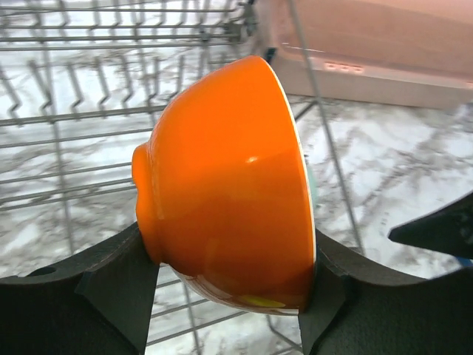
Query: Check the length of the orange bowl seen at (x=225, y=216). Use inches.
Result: 3.6 inches
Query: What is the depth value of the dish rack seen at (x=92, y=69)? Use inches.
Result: 15.4 inches
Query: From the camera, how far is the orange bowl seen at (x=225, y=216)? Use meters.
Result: 0.096 meters
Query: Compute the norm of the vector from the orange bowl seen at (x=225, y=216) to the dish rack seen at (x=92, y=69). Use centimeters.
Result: 38.9 centimeters
